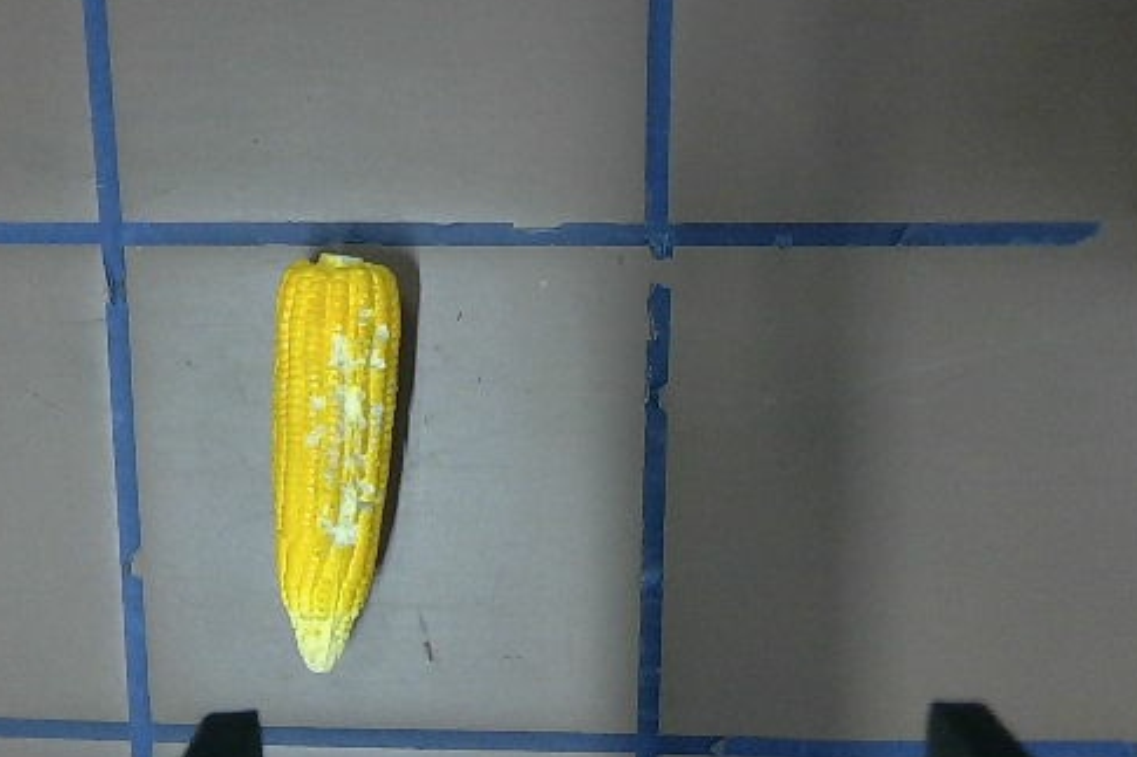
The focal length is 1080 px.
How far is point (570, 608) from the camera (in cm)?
49.9
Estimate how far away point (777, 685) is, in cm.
50.2
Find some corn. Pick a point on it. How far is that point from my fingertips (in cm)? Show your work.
Where the fingertips would meet: pixel (585, 733), depth ~ 16.0 cm
Corn: pixel (341, 303), depth ~ 43.7 cm
Forward = object depth - fingertip depth = 43.7 - 16.0 = 27.7 cm
Right of the fingertips ~ -7.8 cm
Down from the fingertips ~ -7.2 cm
Distance = sqrt(forward**2 + right**2 + down**2) = sqrt(27.7**2 + (-7.8)**2 + (-7.2)**2) = 29.7 cm
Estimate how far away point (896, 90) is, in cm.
45.1
